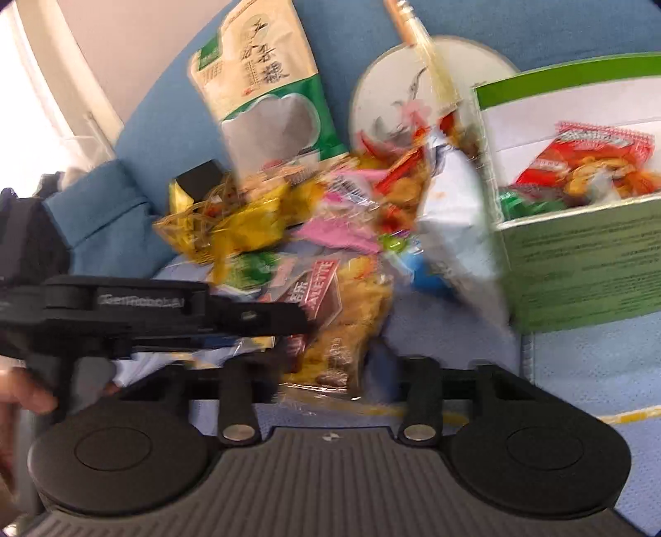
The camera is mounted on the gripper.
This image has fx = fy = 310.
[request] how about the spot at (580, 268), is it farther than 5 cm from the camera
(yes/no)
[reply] Yes
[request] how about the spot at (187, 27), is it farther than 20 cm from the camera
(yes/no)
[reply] Yes
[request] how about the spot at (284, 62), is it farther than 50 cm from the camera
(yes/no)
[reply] No
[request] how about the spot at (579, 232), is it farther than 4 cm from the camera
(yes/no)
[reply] Yes
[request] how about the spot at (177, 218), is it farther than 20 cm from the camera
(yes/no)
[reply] Yes
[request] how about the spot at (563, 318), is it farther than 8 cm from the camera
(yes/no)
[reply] Yes
